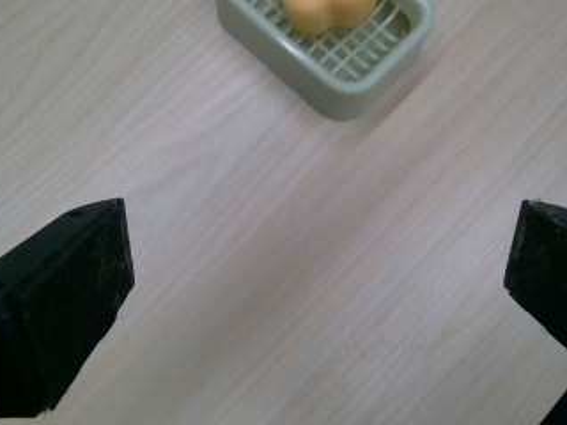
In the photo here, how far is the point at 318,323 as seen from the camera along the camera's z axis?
21.7 cm

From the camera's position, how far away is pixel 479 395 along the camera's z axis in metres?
0.21

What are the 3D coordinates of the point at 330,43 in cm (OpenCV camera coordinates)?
(2.9, -10.5, 23.7)

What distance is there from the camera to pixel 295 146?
0.24 meters

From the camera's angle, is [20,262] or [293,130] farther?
[293,130]

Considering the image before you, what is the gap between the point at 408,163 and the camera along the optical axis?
9.29 inches

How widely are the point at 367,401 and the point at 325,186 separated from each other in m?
0.12

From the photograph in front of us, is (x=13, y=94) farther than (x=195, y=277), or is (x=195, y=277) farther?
(x=13, y=94)

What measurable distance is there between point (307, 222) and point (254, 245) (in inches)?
1.34

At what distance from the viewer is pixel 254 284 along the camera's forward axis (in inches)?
8.71

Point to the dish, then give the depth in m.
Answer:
[328,54], 0.233 m

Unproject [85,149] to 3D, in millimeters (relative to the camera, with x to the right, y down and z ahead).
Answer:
(-121, -39, 238)

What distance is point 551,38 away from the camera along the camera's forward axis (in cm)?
25.5

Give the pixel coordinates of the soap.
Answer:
(325, 11)

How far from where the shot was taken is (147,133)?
24.0 centimetres

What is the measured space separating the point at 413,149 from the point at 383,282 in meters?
0.09

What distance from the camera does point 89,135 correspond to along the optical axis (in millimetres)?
240

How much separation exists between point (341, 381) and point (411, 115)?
16.6 cm

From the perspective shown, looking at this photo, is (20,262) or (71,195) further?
(71,195)
